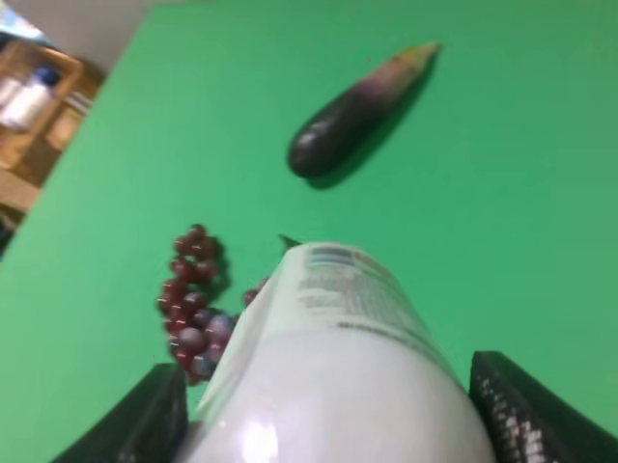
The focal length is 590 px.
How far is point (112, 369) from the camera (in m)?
0.57
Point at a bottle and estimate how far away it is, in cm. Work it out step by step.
Pixel: (22, 110)
Opposite edges: (8, 127), (55, 70)
Apparent size = √((55 − 8)² + (127 − 70)²) = 74 px
Real size ≈ 16.8 cm
Depth = focal length × real size / apparent size = 590 × 16.8 / 74 = 133.9 cm
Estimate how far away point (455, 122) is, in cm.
50.2
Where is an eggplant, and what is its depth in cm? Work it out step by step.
Pixel: (329, 137)
Opposite edges: (292, 170), (435, 43)
Apparent size = √((435 − 292)² + (170 − 43)²) = 191 px
Real size ≈ 17.2 cm
Depth = focal length × real size / apparent size = 590 × 17.2 / 191 = 53.1 cm
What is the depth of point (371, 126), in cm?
51.8
